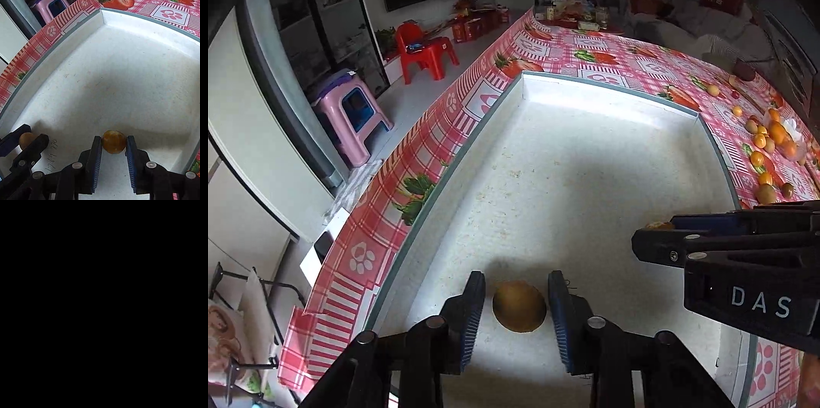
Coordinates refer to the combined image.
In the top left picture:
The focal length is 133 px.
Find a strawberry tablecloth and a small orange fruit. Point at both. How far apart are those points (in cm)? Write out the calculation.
Strawberry tablecloth: pixel (172, 14), depth ≈ 20.3 cm
Small orange fruit: pixel (114, 142), depth ≈ 11.8 cm
Difference across the image ≈ 25.5 cm
Depth difference = 20.3 - 11.8 = 8.5 cm
Straight-line distance = sqrt(difference across the image^2 + depth difference^2) = sqrt(25.5^2 + 8.5^2) = 26.9 cm
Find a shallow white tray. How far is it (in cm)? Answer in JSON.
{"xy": [159, 22], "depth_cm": 14.8}
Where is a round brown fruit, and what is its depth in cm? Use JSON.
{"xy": [27, 140], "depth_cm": 12.4}
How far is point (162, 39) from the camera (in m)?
0.165
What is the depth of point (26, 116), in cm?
16.3
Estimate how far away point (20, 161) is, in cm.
9.4
